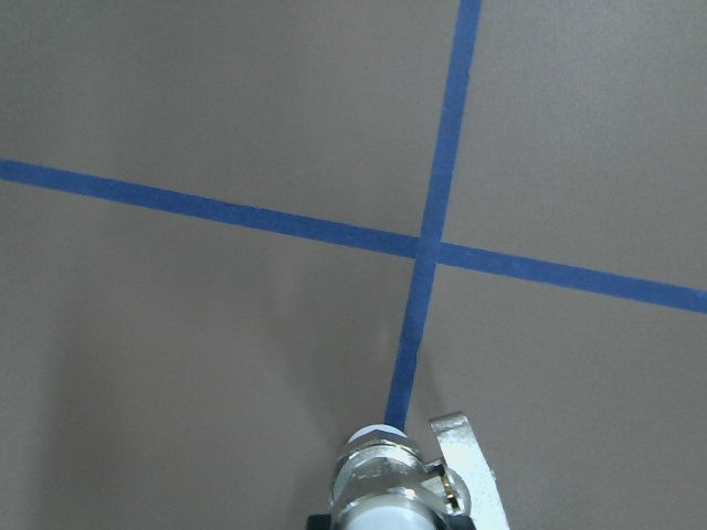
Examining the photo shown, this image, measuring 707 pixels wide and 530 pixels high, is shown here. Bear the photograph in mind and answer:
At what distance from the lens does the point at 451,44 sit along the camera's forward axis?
23.5cm

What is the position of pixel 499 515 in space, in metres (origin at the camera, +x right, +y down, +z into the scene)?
(0.053, 0.089, 0.184)

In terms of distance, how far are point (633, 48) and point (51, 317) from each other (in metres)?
0.299

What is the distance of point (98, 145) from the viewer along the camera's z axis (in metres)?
0.245

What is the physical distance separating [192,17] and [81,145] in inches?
3.19

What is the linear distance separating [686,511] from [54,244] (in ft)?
1.049

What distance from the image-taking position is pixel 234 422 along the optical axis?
0.243m

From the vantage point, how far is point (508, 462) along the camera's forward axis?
235mm

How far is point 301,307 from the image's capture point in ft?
0.788

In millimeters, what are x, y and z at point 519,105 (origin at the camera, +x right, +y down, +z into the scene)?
(76, -74, 233)

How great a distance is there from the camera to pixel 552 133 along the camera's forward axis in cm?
23.3

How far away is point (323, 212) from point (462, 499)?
133 mm

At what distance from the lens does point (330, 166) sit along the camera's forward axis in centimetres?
23.9

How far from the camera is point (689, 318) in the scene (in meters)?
0.230

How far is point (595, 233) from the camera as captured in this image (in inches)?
9.13

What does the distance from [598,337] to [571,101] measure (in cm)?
10.8

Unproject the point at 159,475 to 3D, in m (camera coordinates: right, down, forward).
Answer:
(-0.093, 0.100, 0.245)

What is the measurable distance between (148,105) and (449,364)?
0.187 meters
